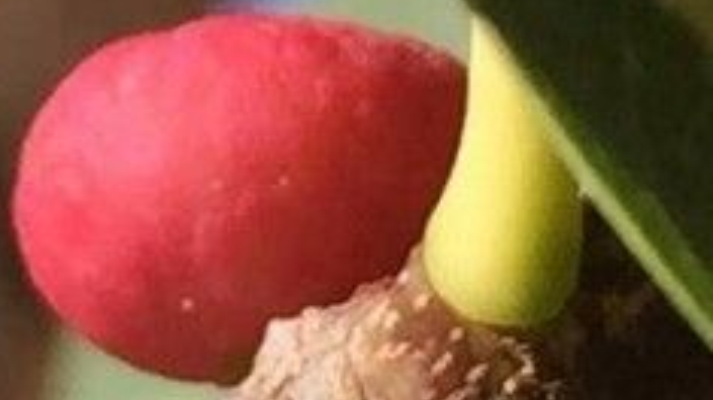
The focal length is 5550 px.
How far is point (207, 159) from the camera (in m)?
0.118
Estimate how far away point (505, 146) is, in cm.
10.8
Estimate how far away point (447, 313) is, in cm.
11.0
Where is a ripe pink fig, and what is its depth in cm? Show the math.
Pixel: (229, 180)
Edges: (28, 265), (462, 83)
Span in pixels = √((462 − 28)² + (265 − 83)²) = 471 px
Actual span ≈ 1.0 cm
Depth = focal length × actual span ÷ span in pixels = 5550 × 1.0 ÷ 471 = 11.8 cm
